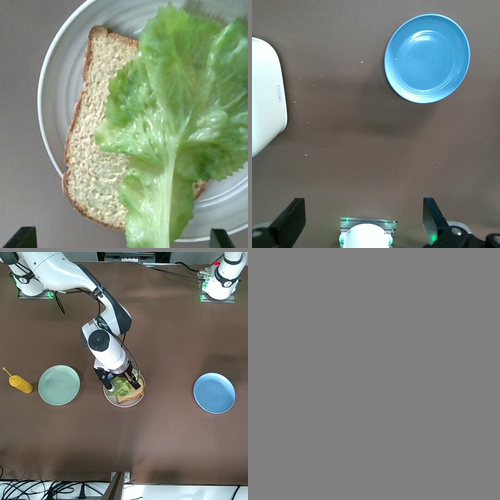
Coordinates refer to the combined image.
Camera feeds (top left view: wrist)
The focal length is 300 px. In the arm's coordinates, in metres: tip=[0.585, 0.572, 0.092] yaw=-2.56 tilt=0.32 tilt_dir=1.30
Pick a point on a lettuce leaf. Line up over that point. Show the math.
Lettuce leaf: pixel (194, 123)
Where the gripper would land: (141, 203)
Error right in the image ≈ 0.031 m
Error up in the image ≈ 0.053 m
Image right, in the arm's axes = (cos(yaw), sin(yaw)) = (cos(-2.56), sin(-2.56)) = (-0.836, -0.549)
Image up, in the arm's axes = (-sin(yaw), cos(yaw)) = (0.549, -0.836)
Move = error right * image right + error up * image up = 0.031 * (-0.836, -0.549) + 0.053 * (0.549, -0.836) = (0.003, -0.061) m
Target = tip + move = (0.585, 0.572) + (0.003, -0.061) = (0.588, 0.511) m
Distance to move = sqrt(0.003^2 + (-0.061)^2) = 0.061 m
Lined up before moving (within 0.02 m)? 0.061 >= 0.02, so no
